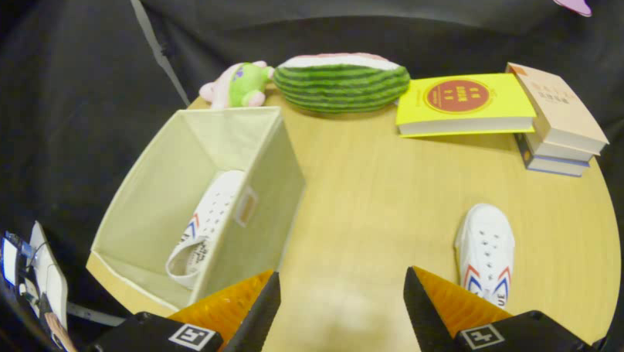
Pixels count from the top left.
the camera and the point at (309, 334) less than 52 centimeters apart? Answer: Yes
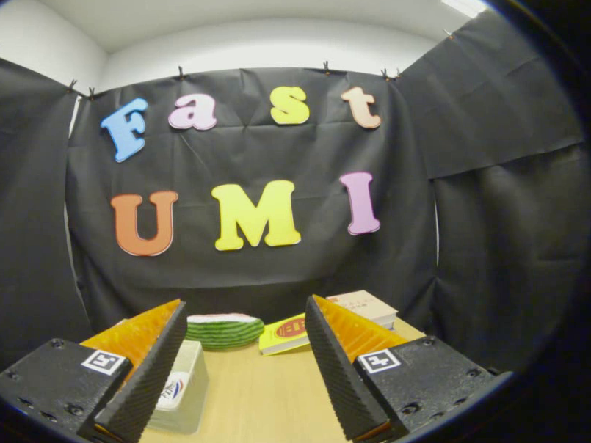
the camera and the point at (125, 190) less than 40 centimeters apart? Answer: No
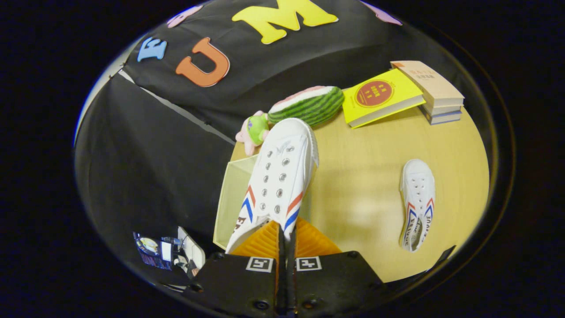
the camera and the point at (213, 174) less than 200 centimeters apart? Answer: Yes
